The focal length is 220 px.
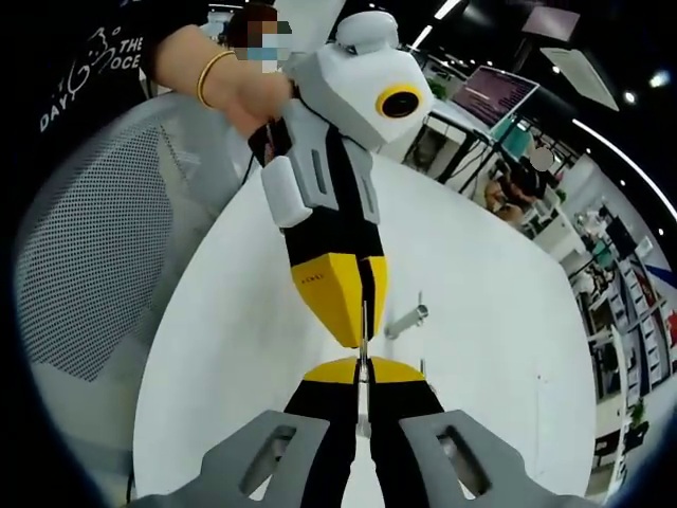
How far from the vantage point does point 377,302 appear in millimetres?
121

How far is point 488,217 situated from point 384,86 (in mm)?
584

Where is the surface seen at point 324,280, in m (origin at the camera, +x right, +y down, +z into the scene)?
(-0.013, 0.010, 0.100)

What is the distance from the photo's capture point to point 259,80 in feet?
0.35

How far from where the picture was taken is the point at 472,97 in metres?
0.51

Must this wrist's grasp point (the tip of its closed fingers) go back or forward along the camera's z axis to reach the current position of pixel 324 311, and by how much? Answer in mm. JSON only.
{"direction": "back", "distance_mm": 19}

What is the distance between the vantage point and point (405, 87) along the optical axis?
0.10 meters

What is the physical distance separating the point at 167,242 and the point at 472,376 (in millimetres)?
434

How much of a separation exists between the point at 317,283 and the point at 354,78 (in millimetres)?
104

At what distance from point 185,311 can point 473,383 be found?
1.139 feet

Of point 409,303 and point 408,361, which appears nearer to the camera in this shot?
point 408,361

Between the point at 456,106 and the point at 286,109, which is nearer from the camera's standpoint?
the point at 286,109

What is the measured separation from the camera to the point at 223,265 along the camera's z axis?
21.5cm

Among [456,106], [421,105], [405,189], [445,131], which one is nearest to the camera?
[421,105]

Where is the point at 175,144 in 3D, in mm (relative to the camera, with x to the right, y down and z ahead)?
(-222, -143, 187)

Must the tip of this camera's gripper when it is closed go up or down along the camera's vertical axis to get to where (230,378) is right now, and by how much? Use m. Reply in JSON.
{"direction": "down", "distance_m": 0.043}

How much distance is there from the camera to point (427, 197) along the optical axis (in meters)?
0.46

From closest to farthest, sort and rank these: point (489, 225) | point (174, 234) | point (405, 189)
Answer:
point (174, 234), point (405, 189), point (489, 225)

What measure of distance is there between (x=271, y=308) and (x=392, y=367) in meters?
0.15

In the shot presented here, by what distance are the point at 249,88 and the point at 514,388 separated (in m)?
0.49

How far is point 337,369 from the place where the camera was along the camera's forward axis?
9.4cm

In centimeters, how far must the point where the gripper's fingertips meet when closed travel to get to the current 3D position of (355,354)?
9.4

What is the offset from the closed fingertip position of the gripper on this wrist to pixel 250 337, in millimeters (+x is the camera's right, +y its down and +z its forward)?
(-99, 11, 60)

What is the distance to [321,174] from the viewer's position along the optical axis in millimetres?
104

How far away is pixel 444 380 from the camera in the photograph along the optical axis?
0.22 meters

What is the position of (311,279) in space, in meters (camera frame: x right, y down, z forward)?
(-0.019, 0.010, 0.102)

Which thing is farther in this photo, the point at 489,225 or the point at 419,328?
the point at 489,225
